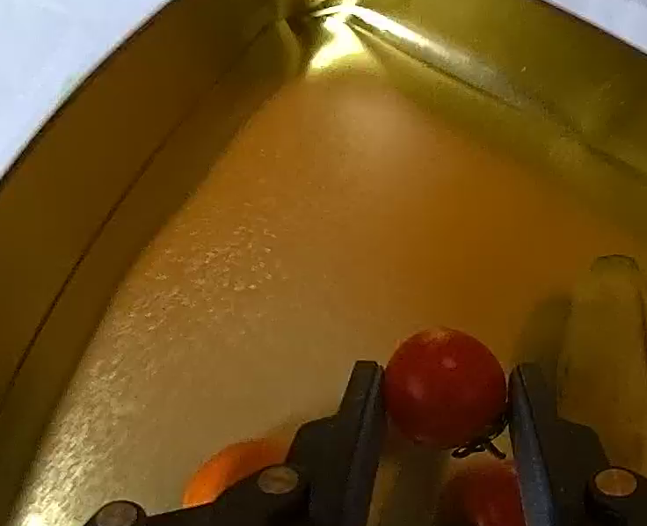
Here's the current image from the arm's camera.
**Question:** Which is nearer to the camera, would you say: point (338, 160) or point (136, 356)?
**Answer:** point (136, 356)

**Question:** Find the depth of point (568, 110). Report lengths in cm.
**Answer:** 20.0

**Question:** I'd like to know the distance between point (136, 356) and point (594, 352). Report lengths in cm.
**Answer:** 13.0

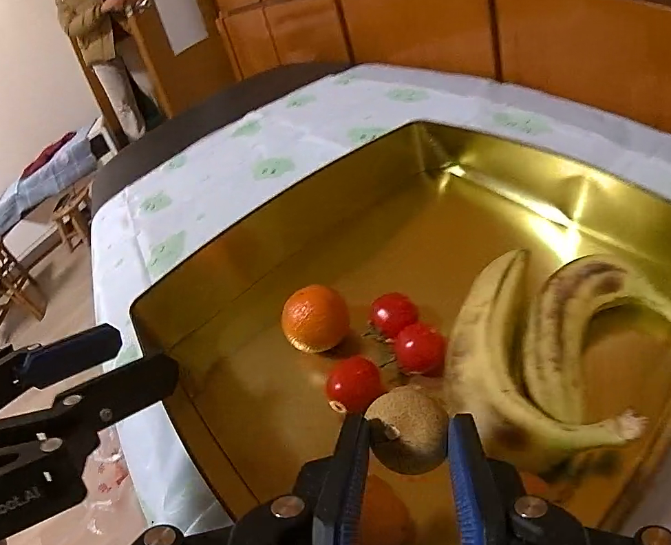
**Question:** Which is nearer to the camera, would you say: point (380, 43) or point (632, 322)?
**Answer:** point (632, 322)

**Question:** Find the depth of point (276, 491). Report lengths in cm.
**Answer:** 19.7

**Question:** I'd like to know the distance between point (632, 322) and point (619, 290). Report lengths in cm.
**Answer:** 2.7

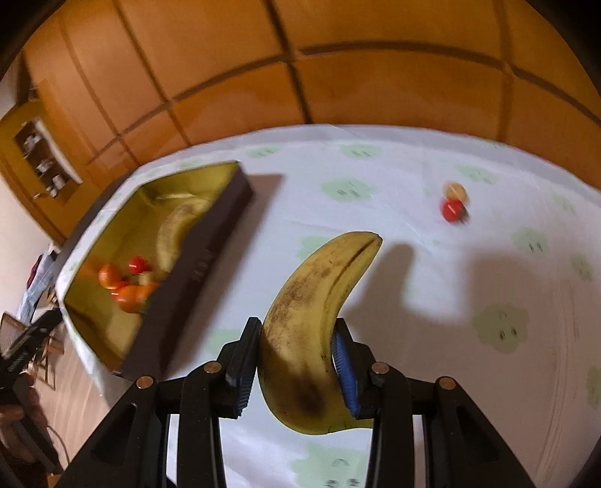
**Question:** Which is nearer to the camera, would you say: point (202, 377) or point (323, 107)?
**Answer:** point (202, 377)

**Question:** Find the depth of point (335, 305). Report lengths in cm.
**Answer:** 11.1

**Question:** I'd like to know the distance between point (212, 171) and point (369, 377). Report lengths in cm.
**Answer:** 31.4

